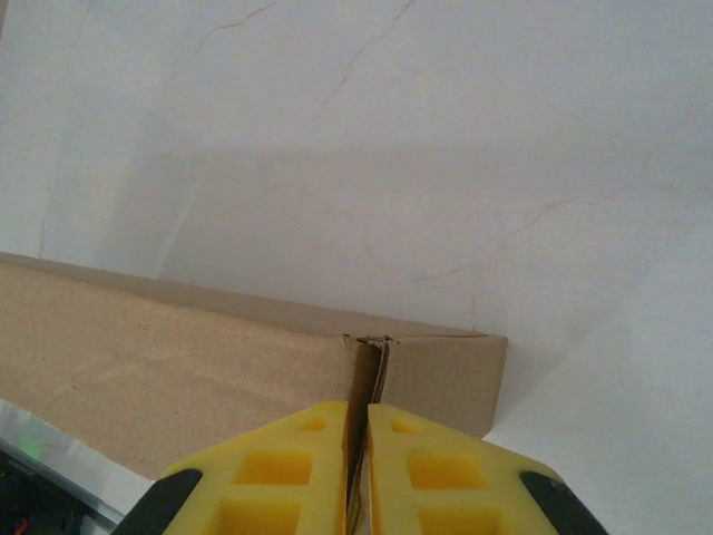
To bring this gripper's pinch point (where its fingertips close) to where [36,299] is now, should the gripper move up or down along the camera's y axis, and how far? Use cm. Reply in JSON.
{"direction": "up", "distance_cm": 2.1}

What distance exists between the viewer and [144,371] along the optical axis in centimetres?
13.2

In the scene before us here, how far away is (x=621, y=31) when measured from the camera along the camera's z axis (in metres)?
0.222

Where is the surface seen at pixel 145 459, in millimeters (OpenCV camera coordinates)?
(-64, 59, 132)

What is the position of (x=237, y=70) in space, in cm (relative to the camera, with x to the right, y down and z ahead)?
(-9.4, -15.9, 35.2)

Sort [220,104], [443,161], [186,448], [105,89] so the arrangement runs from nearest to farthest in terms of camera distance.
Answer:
[186,448] < [443,161] < [220,104] < [105,89]

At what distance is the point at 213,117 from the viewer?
359mm

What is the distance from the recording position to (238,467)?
2.61 inches

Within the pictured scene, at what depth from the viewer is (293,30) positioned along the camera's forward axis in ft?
1.079

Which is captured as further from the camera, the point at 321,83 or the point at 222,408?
the point at 321,83

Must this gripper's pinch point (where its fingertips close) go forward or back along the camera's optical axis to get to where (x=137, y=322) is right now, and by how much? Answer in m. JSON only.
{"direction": "forward", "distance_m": 0.040}

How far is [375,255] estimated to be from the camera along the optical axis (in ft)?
0.892

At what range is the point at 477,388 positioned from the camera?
18.3 centimetres

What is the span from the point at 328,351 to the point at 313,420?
0.019 m

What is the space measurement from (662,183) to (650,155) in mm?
15

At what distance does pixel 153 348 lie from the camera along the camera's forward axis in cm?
12.9

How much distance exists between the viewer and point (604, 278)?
0.694ft

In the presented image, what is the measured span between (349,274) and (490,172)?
0.104 meters

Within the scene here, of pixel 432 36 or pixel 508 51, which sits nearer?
pixel 508 51

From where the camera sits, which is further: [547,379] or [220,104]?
[220,104]

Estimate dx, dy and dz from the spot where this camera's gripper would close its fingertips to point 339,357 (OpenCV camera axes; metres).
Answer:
(-0.005, -0.014, 0.003)

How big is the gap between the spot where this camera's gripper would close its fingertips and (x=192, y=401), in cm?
5.3

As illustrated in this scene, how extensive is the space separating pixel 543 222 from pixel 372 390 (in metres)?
0.167

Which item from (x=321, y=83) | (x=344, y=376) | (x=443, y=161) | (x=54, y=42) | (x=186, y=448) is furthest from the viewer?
(x=54, y=42)

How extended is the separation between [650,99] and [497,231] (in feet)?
0.311

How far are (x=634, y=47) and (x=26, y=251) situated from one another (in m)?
0.570

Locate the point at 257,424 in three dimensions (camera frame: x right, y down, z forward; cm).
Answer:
(-2.4, 3.9, 10.8)
